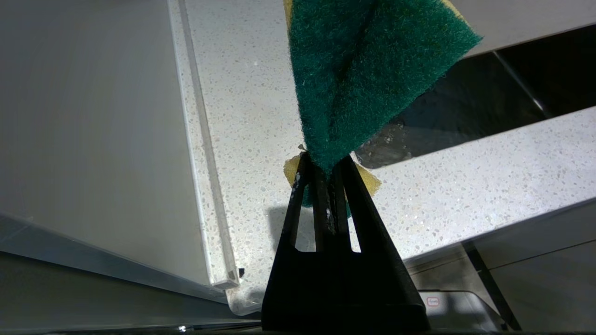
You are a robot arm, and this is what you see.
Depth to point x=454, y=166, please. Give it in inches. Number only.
13.1
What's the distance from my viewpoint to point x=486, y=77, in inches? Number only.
26.6
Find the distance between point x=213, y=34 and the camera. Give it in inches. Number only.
16.8
